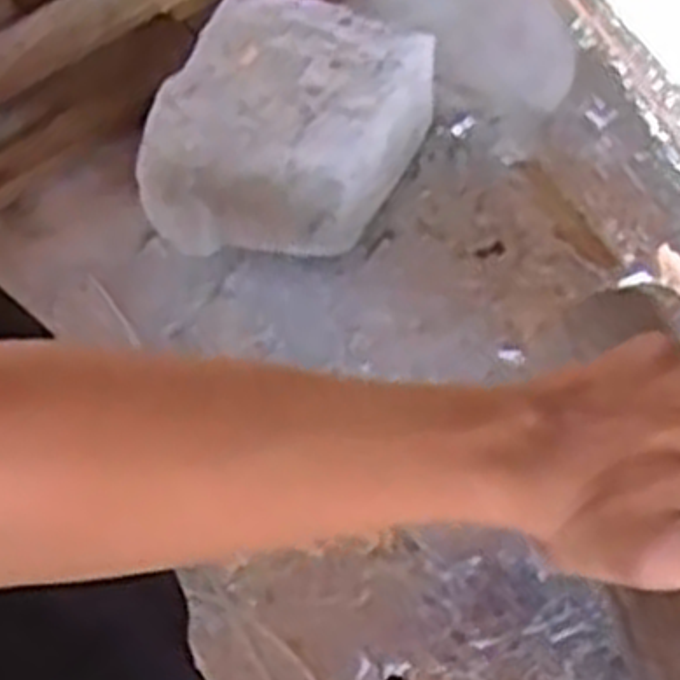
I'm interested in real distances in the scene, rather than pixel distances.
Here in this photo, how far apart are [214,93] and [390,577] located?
0.828 ft

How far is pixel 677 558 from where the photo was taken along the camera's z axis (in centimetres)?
52.5

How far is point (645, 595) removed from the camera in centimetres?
54.3

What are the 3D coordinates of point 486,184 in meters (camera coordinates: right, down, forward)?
(0.081, -0.085, 0.759)

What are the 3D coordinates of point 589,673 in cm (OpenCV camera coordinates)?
(11.3, 15.1, 61.2)

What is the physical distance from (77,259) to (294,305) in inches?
4.56

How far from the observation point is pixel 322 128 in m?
0.66

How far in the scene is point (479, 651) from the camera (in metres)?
0.62

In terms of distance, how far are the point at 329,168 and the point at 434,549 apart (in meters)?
0.19

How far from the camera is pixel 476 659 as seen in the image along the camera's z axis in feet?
2.02

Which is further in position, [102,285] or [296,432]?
[102,285]

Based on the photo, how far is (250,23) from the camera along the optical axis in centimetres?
71.2

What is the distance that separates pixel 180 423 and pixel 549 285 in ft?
1.17

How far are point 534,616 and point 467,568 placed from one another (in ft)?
0.12

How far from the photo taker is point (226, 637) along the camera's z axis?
2.014 feet

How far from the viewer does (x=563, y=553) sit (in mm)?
545

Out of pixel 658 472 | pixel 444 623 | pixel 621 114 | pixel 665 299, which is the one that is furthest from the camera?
pixel 621 114

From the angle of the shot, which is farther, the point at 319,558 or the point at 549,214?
the point at 549,214

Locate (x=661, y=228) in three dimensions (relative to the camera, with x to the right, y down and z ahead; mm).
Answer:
(173, -60, 744)

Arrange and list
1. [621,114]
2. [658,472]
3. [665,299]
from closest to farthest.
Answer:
1. [658,472]
2. [665,299]
3. [621,114]

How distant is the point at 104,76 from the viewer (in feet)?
2.44

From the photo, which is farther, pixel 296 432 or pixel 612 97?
pixel 612 97

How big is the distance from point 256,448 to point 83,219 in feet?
1.12
